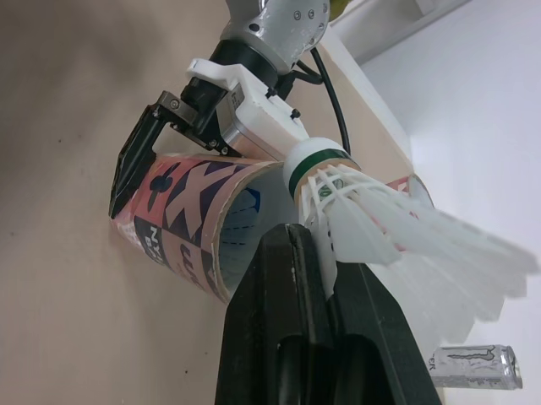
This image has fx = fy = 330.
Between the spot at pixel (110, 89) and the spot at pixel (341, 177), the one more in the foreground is the spot at pixel (341, 177).
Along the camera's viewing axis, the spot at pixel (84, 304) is 7.8 inches out.
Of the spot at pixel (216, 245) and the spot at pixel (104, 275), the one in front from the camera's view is the spot at pixel (216, 245).
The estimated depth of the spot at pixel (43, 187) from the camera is 7.9 inches.
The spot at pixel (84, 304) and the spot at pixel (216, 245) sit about 5.3 inches from each other.
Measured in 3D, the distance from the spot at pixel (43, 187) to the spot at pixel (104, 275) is 2.6 inches.
